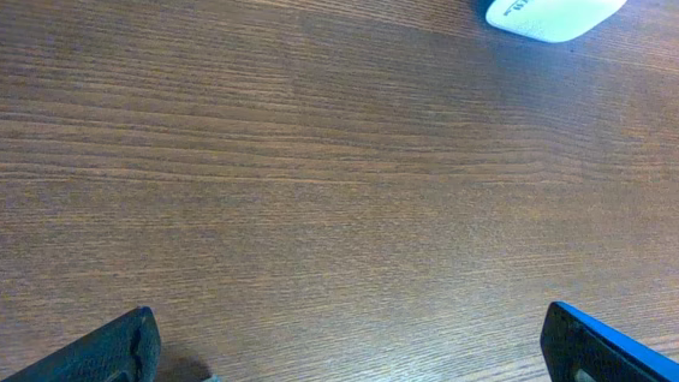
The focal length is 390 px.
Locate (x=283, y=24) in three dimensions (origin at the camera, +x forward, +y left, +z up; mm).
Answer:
(232, 33, 99)

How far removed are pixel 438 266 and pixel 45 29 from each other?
252 millimetres

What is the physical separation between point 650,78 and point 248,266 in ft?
1.289

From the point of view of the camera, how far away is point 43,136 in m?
0.188

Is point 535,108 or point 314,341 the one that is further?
point 535,108

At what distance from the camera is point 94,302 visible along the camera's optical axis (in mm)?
189

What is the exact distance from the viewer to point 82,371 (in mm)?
71

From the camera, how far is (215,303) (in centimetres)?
20.8

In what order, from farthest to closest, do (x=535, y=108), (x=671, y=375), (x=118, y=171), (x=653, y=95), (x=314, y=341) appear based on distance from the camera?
1. (x=653, y=95)
2. (x=535, y=108)
3. (x=314, y=341)
4. (x=118, y=171)
5. (x=671, y=375)

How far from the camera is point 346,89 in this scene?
0.797 feet

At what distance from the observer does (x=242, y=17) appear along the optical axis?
0.224 meters

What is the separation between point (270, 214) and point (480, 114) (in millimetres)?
165

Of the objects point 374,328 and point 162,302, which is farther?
point 374,328

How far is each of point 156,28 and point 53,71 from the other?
0.174ft

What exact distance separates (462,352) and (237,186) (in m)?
0.181

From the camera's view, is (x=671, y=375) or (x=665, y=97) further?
(x=665, y=97)

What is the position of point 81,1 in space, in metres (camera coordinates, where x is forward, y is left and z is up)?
(0.197, 0.129, 0.095)

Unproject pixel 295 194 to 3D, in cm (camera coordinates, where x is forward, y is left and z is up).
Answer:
(22.7, 2.5, -0.2)

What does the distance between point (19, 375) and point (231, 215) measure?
14.9 centimetres

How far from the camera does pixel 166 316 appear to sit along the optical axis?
0.199 meters

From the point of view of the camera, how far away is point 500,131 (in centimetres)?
28.2

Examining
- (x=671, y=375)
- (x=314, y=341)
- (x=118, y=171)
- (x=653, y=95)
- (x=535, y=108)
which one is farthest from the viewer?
(x=653, y=95)

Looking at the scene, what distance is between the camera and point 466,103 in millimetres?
273
